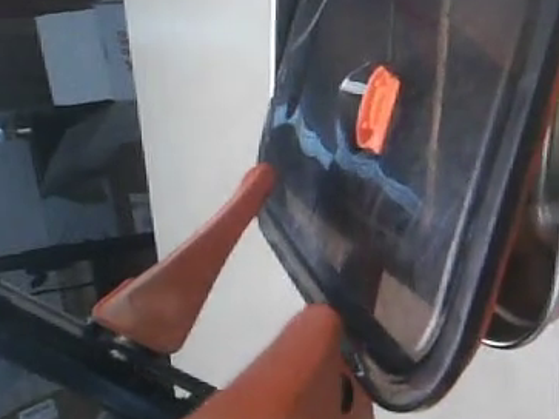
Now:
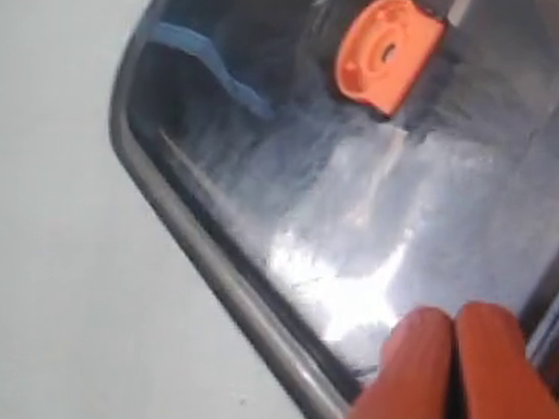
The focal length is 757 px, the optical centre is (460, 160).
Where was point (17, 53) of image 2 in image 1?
[223, 181]
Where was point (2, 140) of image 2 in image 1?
hidden
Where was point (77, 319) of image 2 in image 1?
hidden
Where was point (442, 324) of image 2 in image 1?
on the gripper
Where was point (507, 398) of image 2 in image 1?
on the gripper
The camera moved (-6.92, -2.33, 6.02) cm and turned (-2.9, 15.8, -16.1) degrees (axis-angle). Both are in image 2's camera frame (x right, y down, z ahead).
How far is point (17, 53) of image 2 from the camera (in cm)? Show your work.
In image 1: (223, 181)
Lens distortion: too large to triangulate
Depth: about 54.4 cm
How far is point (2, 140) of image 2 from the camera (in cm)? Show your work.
In image 1: hidden, so can't triangulate
Depth: about 54.4 cm
